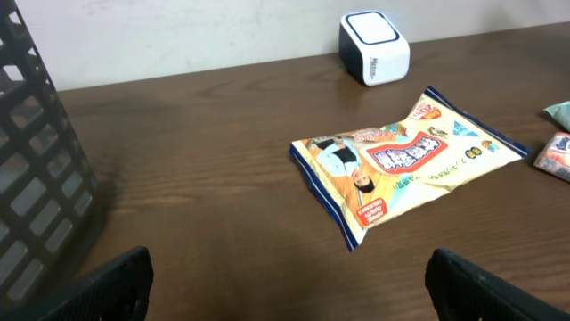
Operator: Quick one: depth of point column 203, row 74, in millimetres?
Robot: 553
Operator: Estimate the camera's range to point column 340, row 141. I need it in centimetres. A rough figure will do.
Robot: 32
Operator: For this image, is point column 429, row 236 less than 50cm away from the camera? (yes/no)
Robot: Yes
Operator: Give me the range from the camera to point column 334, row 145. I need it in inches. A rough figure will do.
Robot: 12
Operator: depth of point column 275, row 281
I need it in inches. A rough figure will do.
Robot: 9
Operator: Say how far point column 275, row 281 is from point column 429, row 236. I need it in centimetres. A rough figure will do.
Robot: 15
